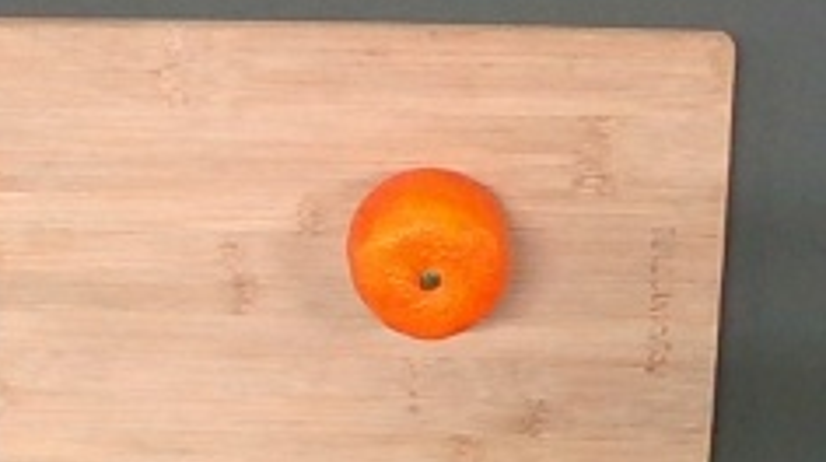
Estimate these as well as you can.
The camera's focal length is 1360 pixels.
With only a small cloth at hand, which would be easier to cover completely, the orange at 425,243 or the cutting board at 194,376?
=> the orange
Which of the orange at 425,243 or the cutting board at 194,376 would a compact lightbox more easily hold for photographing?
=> the orange
